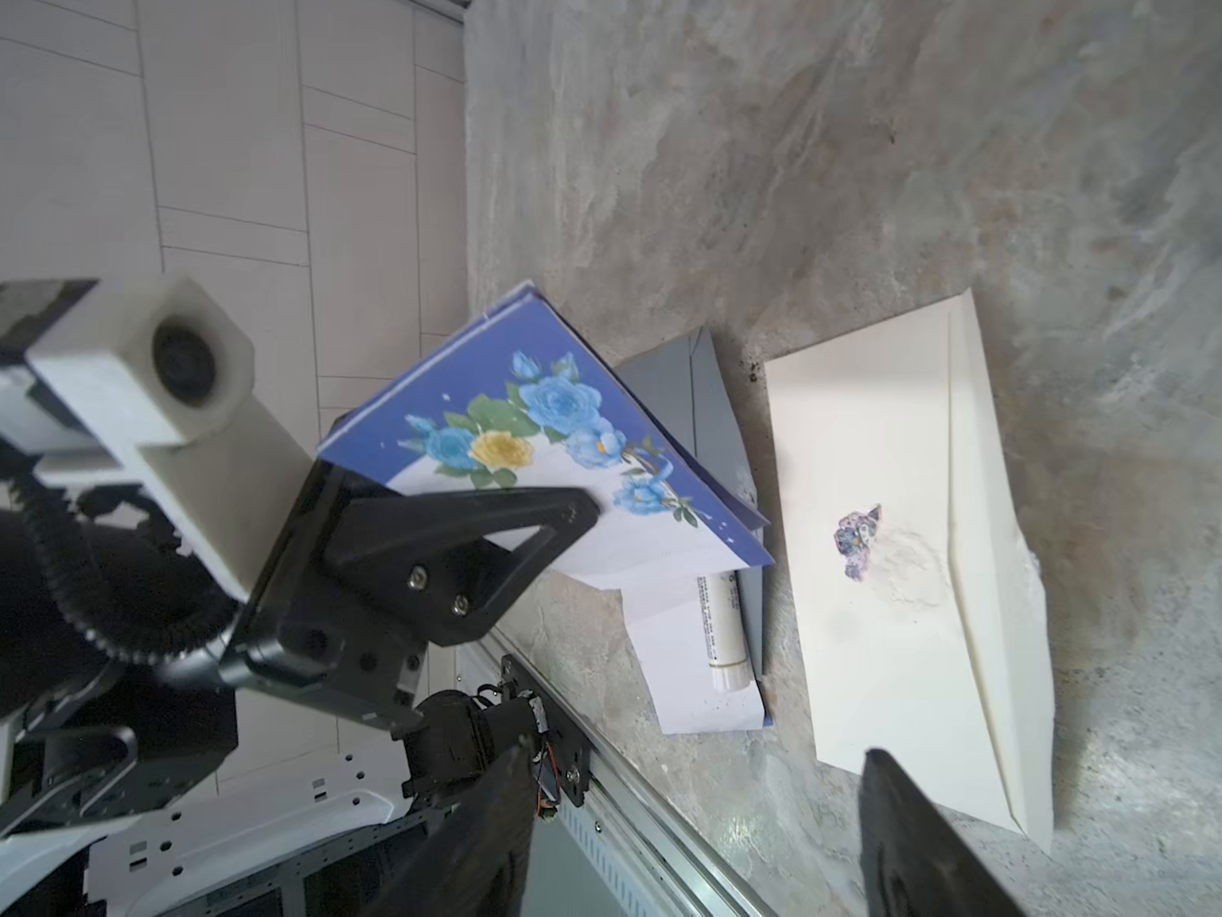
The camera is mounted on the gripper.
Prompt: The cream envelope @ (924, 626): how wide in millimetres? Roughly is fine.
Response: 126

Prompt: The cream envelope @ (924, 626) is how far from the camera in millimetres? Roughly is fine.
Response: 256

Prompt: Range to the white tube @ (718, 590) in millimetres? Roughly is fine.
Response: 340

